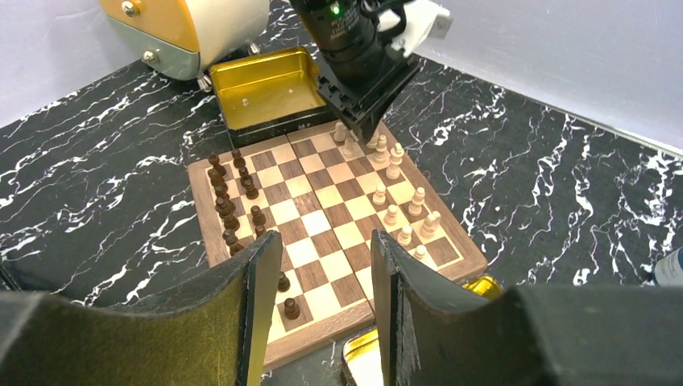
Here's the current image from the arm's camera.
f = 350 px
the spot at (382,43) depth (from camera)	361 mm.
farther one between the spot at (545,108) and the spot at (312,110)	The spot at (545,108).
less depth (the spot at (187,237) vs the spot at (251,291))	The spot at (251,291).
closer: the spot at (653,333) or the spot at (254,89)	The spot at (653,333).
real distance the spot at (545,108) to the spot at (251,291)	638 mm.
